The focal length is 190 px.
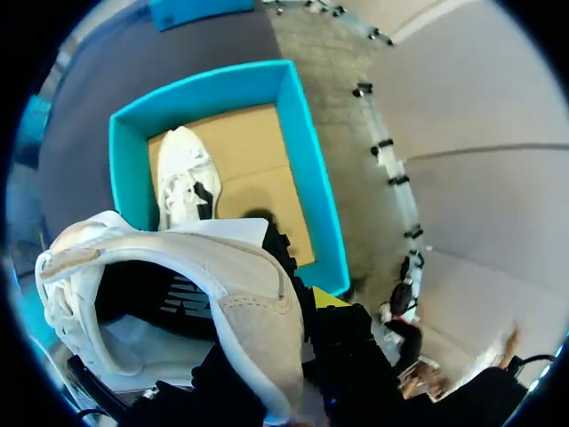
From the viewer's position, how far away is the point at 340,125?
1.217 m

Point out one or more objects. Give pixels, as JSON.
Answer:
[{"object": "shoe", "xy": [239, 286]}]

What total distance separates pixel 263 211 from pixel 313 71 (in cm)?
137.6

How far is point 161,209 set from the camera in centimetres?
22.4

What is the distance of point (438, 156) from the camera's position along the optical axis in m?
0.877

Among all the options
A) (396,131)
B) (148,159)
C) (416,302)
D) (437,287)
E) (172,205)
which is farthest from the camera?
(416,302)

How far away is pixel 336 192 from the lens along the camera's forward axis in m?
1.258

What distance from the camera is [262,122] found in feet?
1.107

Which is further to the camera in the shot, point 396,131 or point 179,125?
point 396,131

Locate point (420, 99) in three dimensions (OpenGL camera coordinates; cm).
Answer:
(77.3, 74.6, -79.5)

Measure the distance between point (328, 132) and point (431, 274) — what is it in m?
1.511

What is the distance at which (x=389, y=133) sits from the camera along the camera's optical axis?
120.8 cm

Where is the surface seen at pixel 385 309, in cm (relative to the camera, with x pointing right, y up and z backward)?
(83.1, -84.6, -147.1)

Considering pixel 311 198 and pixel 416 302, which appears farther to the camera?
pixel 416 302

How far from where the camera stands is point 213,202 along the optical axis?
305mm

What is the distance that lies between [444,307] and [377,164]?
1.409 meters

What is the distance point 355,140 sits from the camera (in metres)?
1.256

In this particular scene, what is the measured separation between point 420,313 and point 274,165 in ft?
6.662
